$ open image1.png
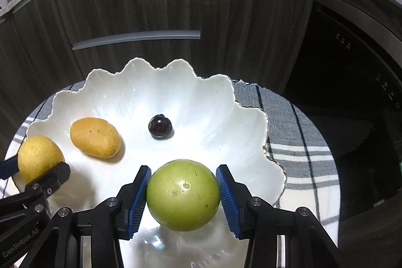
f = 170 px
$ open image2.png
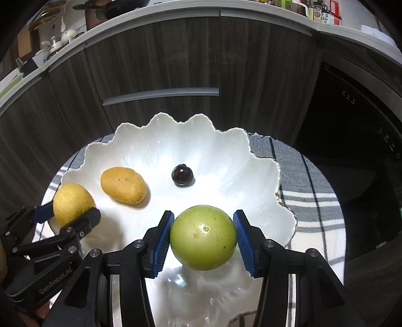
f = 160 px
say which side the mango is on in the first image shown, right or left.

left

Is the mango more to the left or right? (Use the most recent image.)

left

